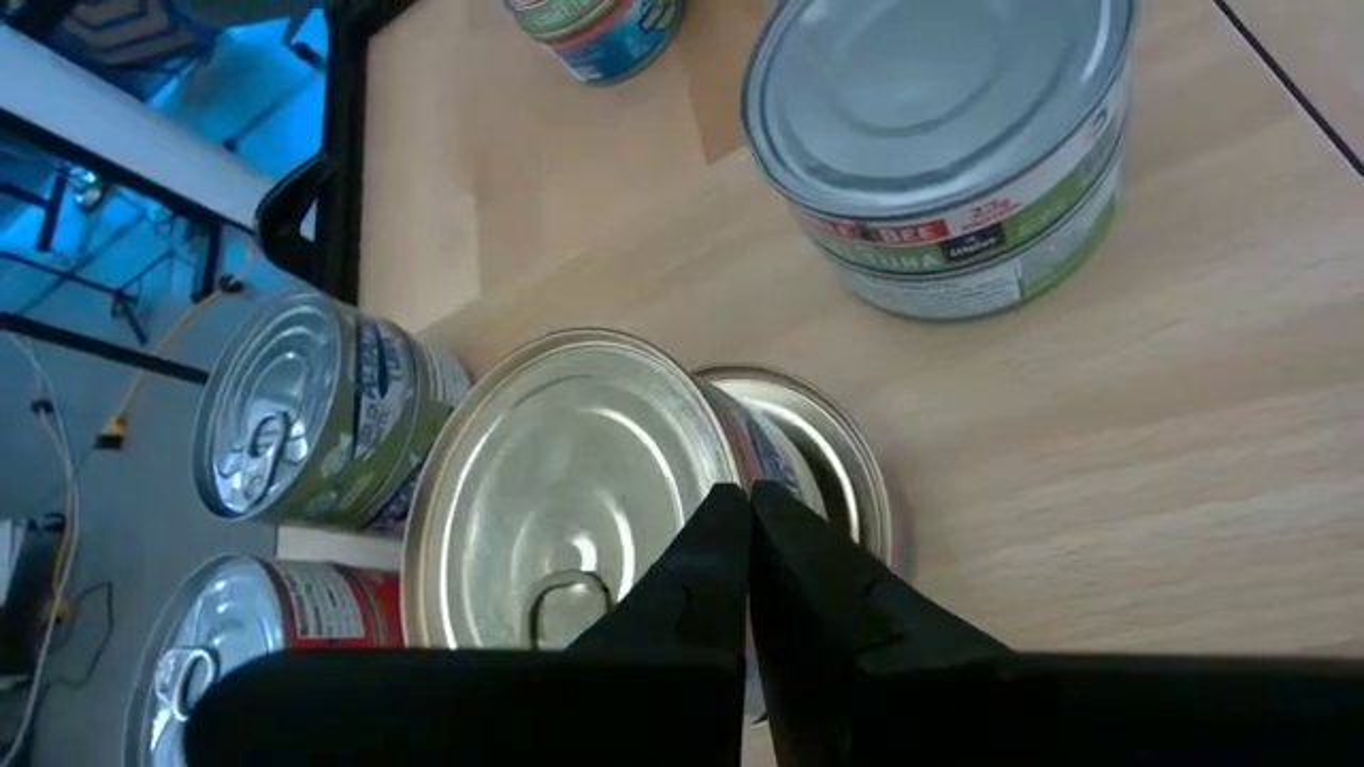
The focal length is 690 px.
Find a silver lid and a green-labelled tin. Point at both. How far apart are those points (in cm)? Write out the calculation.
Silver lid: at (917, 96), depth ≈ 15.1 cm
Green-labelled tin: at (320, 393), depth ≈ 23.0 cm
Gap across the image ≈ 18.6 cm
Depth gap = 23.0 - 15.1 = 7.9 cm
Total distance = √(gap across the image² + depth gap²) = √(18.6² + 7.9²) = 20.2 cm
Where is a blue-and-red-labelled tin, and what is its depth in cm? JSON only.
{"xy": [608, 50], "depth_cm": 35.0}
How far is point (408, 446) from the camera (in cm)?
24.6
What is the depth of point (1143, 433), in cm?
16.6
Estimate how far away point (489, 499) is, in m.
0.150
